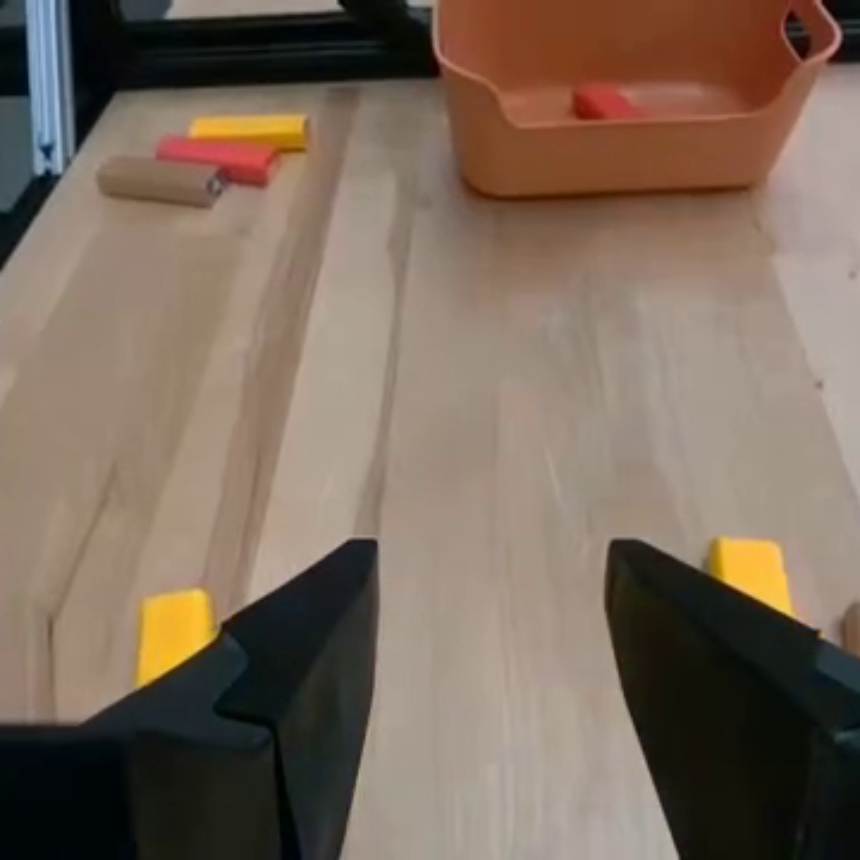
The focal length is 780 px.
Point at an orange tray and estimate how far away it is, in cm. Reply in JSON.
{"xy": [701, 60], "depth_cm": 48.2}
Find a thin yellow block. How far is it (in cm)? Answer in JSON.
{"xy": [744, 557], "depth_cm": 27.0}
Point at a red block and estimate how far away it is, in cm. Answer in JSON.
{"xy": [244, 158], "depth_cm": 46.6}
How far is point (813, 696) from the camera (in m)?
0.062
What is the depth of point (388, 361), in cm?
36.3
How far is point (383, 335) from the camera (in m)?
0.376
